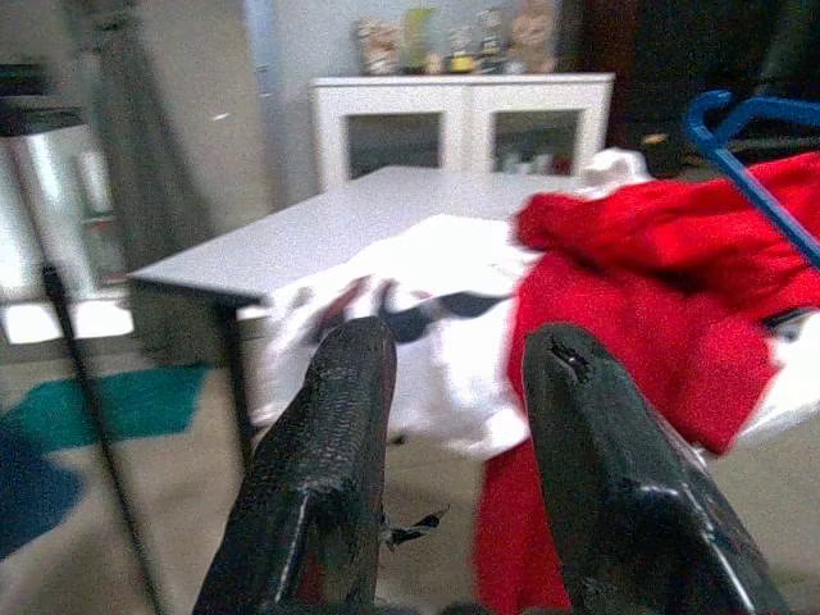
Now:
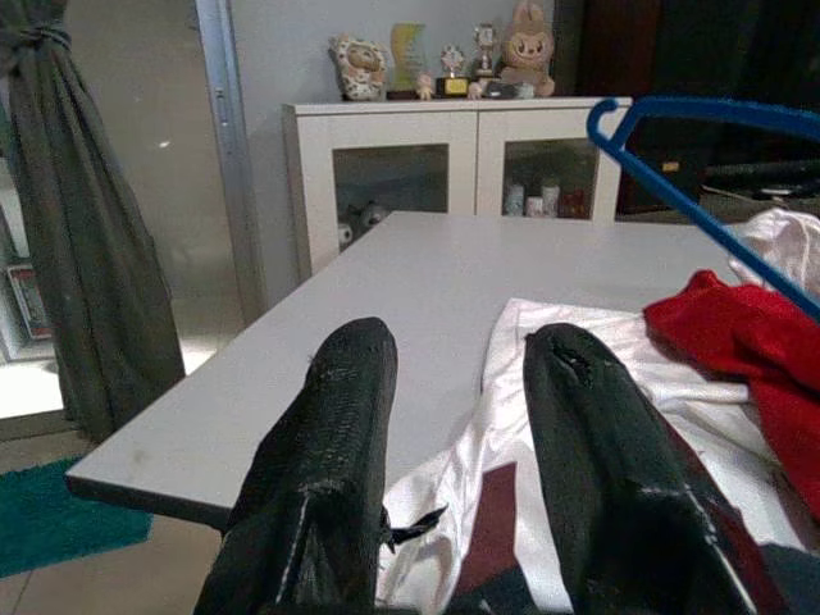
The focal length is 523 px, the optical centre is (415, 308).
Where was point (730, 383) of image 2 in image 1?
[540, 254]
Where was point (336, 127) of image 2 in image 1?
[350, 97]
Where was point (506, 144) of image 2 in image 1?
[494, 113]
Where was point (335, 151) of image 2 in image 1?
[349, 118]
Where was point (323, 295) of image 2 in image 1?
[309, 212]
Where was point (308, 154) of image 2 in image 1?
[324, 119]
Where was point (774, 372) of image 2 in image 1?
[561, 244]
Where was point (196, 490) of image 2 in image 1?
[201, 284]
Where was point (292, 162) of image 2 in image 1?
[313, 126]
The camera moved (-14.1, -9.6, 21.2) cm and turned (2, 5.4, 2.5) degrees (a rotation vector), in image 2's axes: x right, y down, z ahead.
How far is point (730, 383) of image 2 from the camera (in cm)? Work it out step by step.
In image 1: (540, 254)
Lens distortion: small
Without the rotation = (540, 254) rotated by (-2, -5.4, -2.5) degrees = (487, 269)
Shift in x = 487 - 730 = -243 px
Pixels from centre = 487 - 415 = 72 px
Depth = (focal length * move right - pixels from centre * move ahead) / shift = (523 * (-14.1) - 72 * 21.2) / (-243) = (-7374.3 - 1526.4) / (-243) = -8900.7 / (-243) = 36.6 cm
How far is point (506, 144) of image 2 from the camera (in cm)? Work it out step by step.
In image 1: (494, 113)
Lens distortion: small
Without the rotation = (494, 113) rotated by (-2, -5.4, -2.5) degrees = (436, 133)
Shift in x = 436 - 506 = -70 px
Pixels from centre = 436 - 415 = 21 px
Depth = (focal length * move right - pixels from centre * move ahead) / shift = (523 * (-14.1) - 21 * 21.2) / (-70) = (-7374.3 - 445.2) / (-70) = -7819.5 / (-70) = 111.7 cm
